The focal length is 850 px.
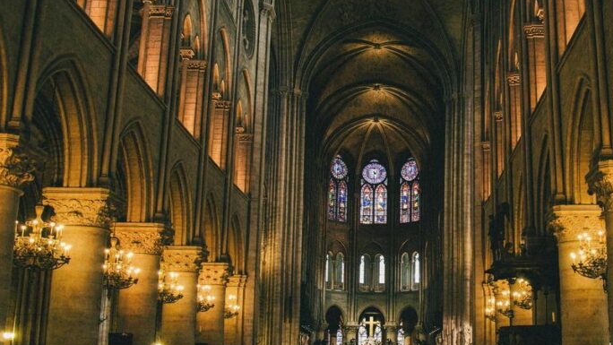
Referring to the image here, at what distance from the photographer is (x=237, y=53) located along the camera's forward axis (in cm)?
3187

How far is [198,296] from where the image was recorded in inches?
1132

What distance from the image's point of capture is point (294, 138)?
157 ft

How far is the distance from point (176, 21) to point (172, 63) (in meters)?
1.13

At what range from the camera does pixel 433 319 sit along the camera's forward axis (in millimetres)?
57589

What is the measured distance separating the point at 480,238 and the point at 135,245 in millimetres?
17826

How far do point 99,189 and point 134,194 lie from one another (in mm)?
3965

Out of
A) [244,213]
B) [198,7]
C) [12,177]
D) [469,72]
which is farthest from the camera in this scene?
[469,72]

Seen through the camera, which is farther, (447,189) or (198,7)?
(447,189)

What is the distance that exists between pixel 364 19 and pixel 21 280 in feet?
83.1

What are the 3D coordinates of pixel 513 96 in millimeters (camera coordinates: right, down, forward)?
(6597, -2430, 26857)

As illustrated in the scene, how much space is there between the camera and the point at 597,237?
1689cm

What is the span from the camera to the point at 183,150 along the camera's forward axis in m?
24.8

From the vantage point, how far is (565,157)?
17947 millimetres

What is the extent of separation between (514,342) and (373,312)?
5406 centimetres

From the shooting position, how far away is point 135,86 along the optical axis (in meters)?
20.3

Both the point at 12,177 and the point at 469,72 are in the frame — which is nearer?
the point at 12,177

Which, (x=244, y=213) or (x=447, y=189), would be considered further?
(x=447, y=189)

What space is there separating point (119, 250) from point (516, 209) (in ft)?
37.6

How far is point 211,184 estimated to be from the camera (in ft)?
93.3

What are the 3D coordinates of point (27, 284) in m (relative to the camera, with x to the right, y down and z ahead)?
(-9.58, 3.84, 30.15)

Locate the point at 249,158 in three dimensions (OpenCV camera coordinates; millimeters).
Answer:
(-2323, -594, 35178)

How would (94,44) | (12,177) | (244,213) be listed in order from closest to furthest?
(12,177) < (94,44) < (244,213)
